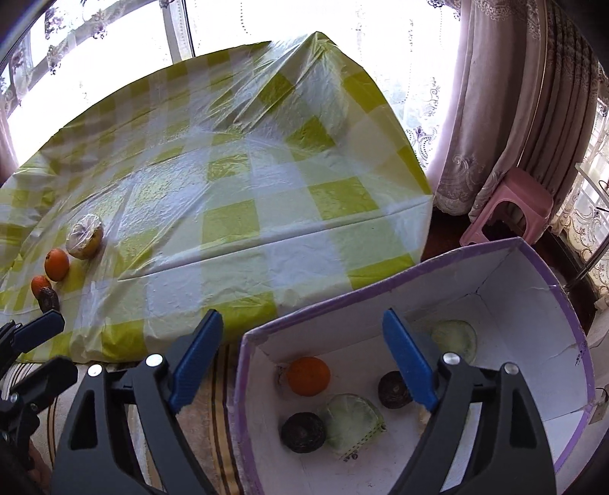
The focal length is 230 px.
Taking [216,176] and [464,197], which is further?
[464,197]

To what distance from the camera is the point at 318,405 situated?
200mm

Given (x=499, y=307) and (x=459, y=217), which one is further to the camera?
(x=459, y=217)

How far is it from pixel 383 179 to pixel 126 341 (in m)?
0.291

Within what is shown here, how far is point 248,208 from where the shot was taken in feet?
0.744

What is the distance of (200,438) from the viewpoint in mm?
114

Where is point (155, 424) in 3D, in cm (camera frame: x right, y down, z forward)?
(-4.0, 4.6, 4.0)

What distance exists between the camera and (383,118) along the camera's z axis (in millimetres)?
217

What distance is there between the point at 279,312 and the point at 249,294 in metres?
0.027

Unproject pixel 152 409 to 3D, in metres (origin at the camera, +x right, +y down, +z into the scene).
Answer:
(-0.043, 0.045, 0.045)

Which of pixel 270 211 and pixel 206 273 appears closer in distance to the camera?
pixel 206 273

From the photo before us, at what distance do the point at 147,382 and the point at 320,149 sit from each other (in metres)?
0.287

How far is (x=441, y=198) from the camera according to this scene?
0.974m

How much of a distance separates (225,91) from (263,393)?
20.60 inches

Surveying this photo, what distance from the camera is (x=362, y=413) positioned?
16.1 cm

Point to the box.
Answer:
[533,289]

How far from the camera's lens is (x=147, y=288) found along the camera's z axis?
17.4 cm

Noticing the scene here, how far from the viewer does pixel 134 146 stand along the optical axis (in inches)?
15.39
